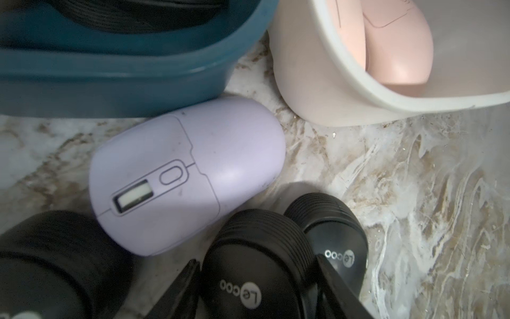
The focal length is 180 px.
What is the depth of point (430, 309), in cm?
15.7
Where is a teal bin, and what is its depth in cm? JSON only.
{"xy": [75, 71], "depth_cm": 4.4}
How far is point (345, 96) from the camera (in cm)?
8.4
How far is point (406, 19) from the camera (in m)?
0.123
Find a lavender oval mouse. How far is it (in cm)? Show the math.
Location: (174, 173)
Endpoints: (155, 118), (218, 218)
Span in the image = √((218 − 155)² + (218 − 118)²) = 118 px
Physical span ≈ 5.1 cm
Distance = focal length × physical span ÷ span in the image = 180 × 5.1 ÷ 118 = 7.8 cm
